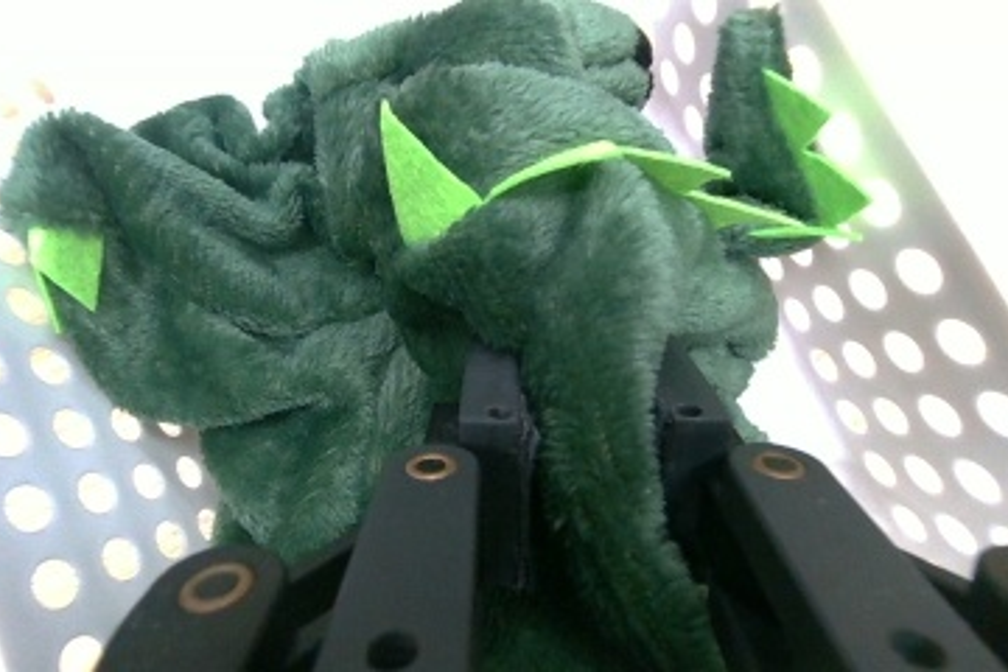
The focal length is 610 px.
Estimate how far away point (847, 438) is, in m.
0.154
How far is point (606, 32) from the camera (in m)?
0.118
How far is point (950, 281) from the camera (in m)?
0.102
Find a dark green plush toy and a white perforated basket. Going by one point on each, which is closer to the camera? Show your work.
Dark green plush toy: pixel (457, 203), depth ≈ 9.1 cm
White perforated basket: pixel (905, 385), depth ≈ 12.5 cm
Comparison: 9.1 < 12.5
Closer to the camera: dark green plush toy
